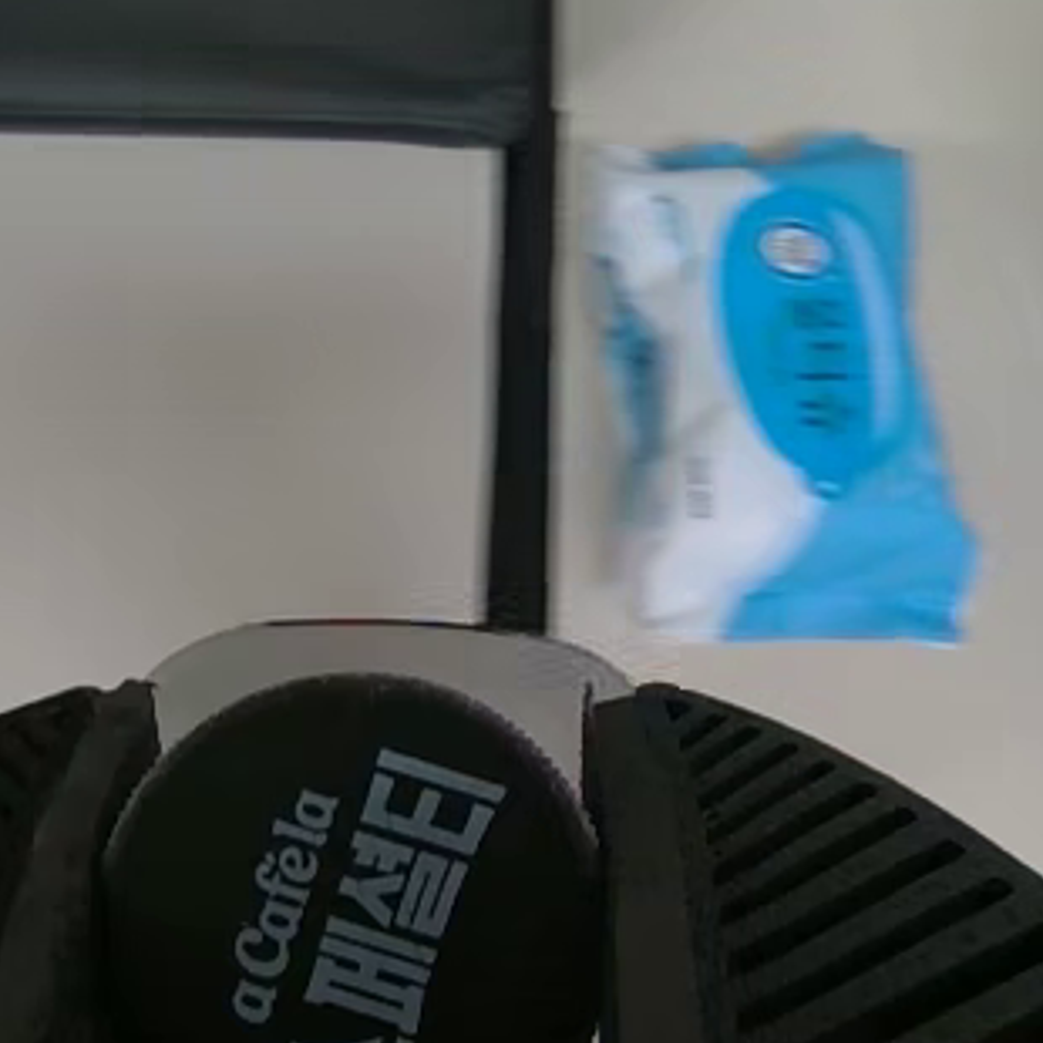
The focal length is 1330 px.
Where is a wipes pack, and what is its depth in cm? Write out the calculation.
Pixel: (788, 509)
Opposite edges: (758, 157), (807, 632)
Apparent size = sqrt((807 - 758)**2 + (632 - 157)**2) = 478 px
Physical size ~ 12.3 cm
Distance from the camera = focal length * physical size / apparent size = 1330 * 12.3 / 478 = 34.2 cm
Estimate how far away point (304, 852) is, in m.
0.093
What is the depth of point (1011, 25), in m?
0.409
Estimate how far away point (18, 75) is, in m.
0.376
